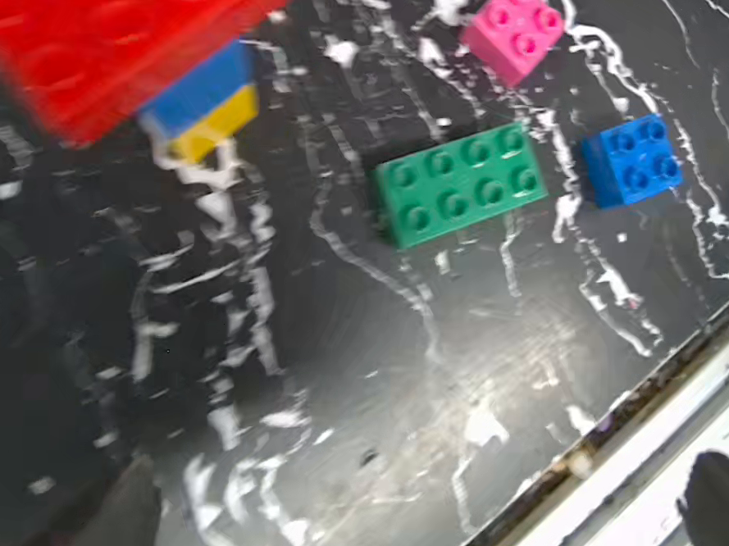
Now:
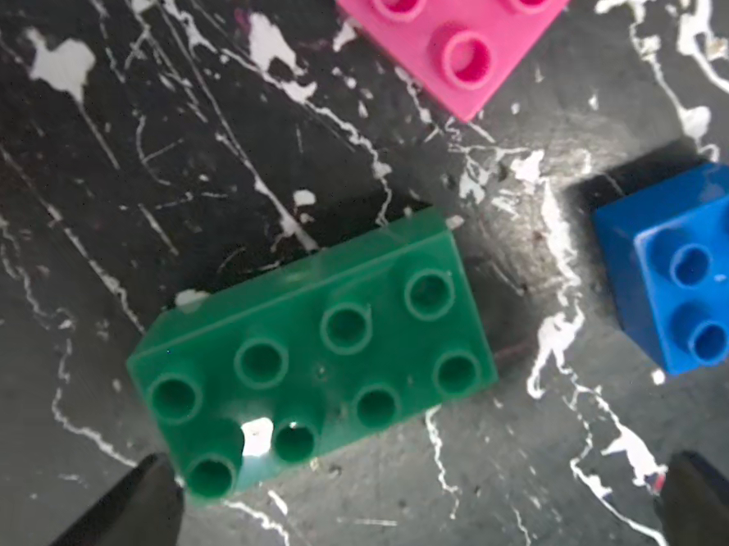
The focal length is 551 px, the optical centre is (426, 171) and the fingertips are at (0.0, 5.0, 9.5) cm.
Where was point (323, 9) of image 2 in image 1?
[453, 39]
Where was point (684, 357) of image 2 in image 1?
[632, 193]
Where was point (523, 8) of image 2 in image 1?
[547, 28]
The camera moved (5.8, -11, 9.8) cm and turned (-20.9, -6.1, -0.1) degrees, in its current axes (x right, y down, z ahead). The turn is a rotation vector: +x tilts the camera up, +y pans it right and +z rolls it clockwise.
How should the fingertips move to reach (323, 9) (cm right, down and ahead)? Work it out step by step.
In image 1: (453, 39)
Lens distortion: small
Without the rotation = (453, 39) rotated by (20.9, 6.1, 0.1) degrees = (524, -209)
Disparity in y = -209 − 9 = -218 px
Pixels from centre = -209 − 171 = -380 px
Depth = (focal length × move down − pixels from centre × move ahead) / disparity = (551 × (-11) − (-380) × 9.8) / (-218) = (-6061 − (-3724)) / (-218) = -2337 / (-218) = 10.7 cm
Right of the camera ≈ -2.0 cm
Down from the camera ≈ -2.9 cm
Offset = (right, down, depth) − fingertips = (-2.0, -2.9, 10.7) − (0.0, 5.0, 9.5) = (-2.0, -7.9, 1.2) cm
If I closed now, would that point be between the fingertips? no
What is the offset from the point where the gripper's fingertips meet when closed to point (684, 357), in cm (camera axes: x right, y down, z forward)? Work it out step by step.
In image 1: (632, 193)
Lens distortion: small
Without the rotation = (632, 193) rotated by (20.9, 6.1, 0.1) degrees = (717, -18)
Disparity in y = -18 − 357 = -375 px
Pixels from centre = -18 − 171 = -189 px
Depth = (focal length × move down − pixels from centre × move ahead) / disparity = (551 × (-11) − (-189) × 9.8) / (-375) = (-6061 − (-1852.2)) / (-375) = -4208.8 / (-375) = 11.2 cm
Right of the camera ≈ 5.3 cm
Down from the camera ≈ 3.6 cm
Offset = (right, down, depth) − fingertips = (5.3, 3.6, 11.2) − (0.0, 5.0, 9.5) = (5.3, -1.4, 1.7) cm
If I closed now, would that point be between the fingertips? no
